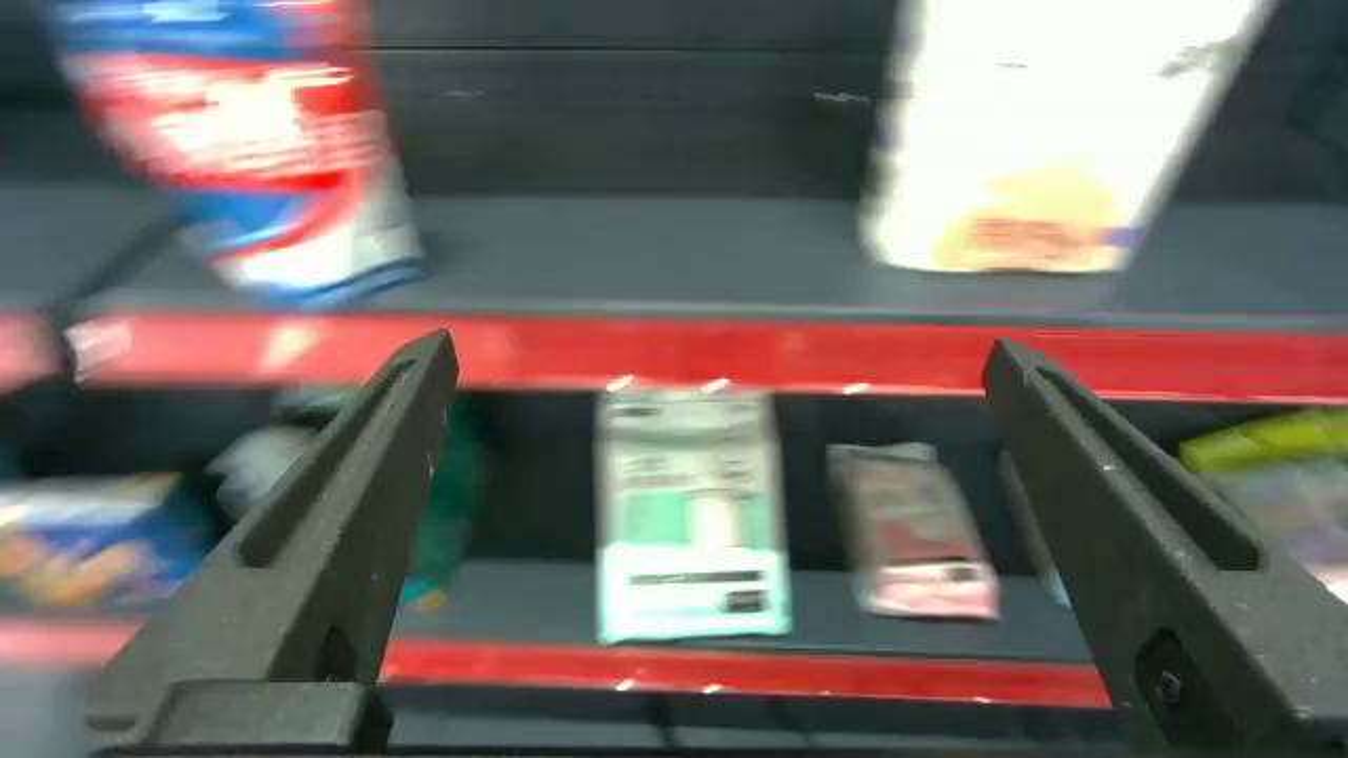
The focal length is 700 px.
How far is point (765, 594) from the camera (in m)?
0.67
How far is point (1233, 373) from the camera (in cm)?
38.1
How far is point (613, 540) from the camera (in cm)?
69.6
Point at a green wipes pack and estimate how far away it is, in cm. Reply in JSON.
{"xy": [696, 569], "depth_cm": 68.1}
